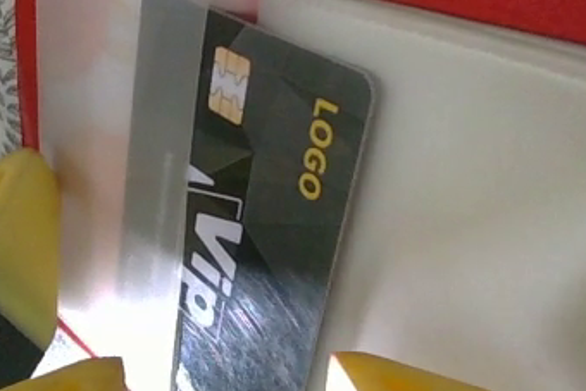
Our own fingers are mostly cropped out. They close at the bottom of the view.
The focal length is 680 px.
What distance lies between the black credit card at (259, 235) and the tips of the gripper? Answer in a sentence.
That's about 1.1 inches.

